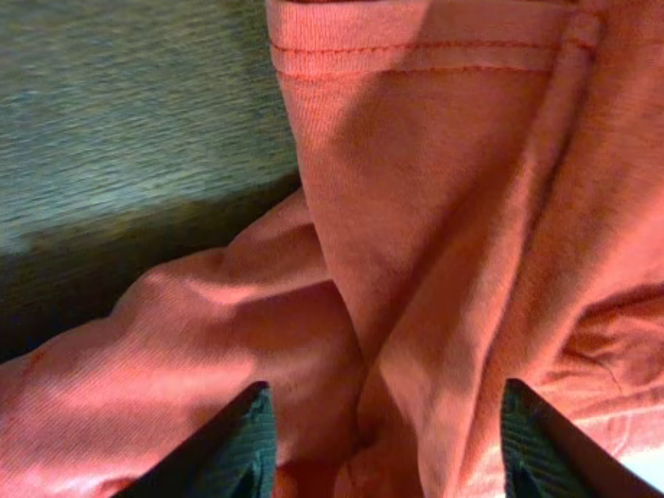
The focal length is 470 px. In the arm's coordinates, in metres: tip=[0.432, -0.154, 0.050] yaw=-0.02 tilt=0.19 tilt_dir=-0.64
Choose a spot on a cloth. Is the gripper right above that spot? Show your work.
Cloth: at (560, 224)
Spot straight below the gripper: (366, 285)
Error right in the picture ≈ 0.052 m
Error up in the picture ≈ 0.016 m
Picture right, in the arm's axes = (cos(yaw), sin(yaw)) = (cos(-0.02), sin(-0.02)) = (1.000, -0.020)
Picture up, in the arm's axes = (-sin(yaw), cos(yaw)) = (0.020, 1.000)
Move = error right * picture right + error up * picture up = 0.052 * (1.000, -0.020) + 0.016 * (0.020, 1.000) = (0.052, 0.015) m
Target = tip + move = (0.432, -0.154) + (0.052, 0.015) = (0.484, -0.139) m
Distance to move = sqrt(0.052^2 + 0.015^2) = 0.054 m
Lined up (within 0.02 m)? 0.054 >= 0.02, so no
